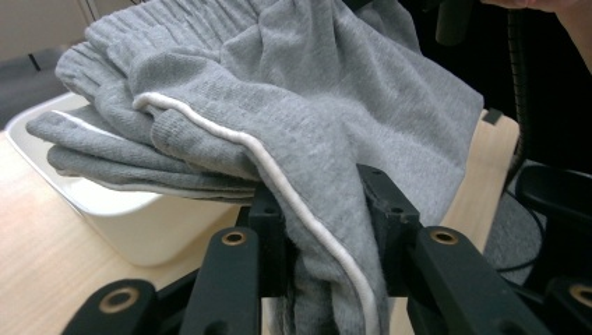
shallower of the point at x=84, y=60 and the point at x=534, y=257 - The point at x=84, y=60
distance camera to the point at x=352, y=226 - 82 mm
the point at x=117, y=116 distance to camera - 105 mm
the point at x=468, y=13 distance from lens - 250 mm
range to the point at x=377, y=316 - 75 mm
